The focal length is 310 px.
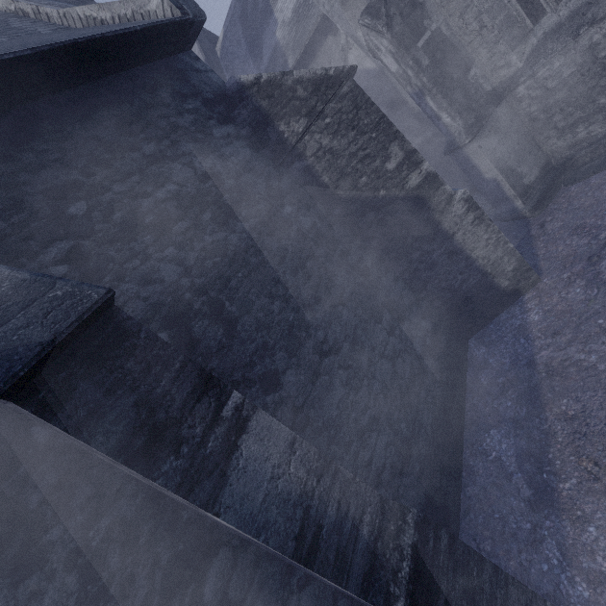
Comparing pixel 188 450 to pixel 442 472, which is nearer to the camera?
pixel 188 450

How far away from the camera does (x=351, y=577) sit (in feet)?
6.42

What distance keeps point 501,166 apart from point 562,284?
2.86 meters

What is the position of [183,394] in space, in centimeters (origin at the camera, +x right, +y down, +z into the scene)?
(-71, 54, 181)

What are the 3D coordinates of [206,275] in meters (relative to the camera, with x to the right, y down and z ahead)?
(-1.07, -0.30, 3.41)

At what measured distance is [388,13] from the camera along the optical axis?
5.67 meters

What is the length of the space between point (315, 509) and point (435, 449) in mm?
3068

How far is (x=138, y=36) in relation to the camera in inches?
140

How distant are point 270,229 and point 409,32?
504 cm

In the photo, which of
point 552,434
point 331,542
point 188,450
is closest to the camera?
point 188,450

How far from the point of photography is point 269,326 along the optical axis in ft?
11.9

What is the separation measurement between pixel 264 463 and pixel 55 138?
11.9 feet

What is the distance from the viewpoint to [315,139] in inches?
186

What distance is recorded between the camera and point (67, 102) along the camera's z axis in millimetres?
3279

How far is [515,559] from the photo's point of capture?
3439 mm

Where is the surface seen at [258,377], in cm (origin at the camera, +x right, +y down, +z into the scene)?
(-48, 80, 330)

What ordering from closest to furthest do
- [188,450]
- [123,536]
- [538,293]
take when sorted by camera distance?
1. [188,450]
2. [123,536]
3. [538,293]

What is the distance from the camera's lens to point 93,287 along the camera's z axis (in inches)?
69.2

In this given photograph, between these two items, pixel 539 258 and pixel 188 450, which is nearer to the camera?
pixel 188 450

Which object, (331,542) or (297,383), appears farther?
(297,383)

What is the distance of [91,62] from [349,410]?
4863 millimetres

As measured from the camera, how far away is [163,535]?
237 centimetres

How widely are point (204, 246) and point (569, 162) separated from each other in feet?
25.7
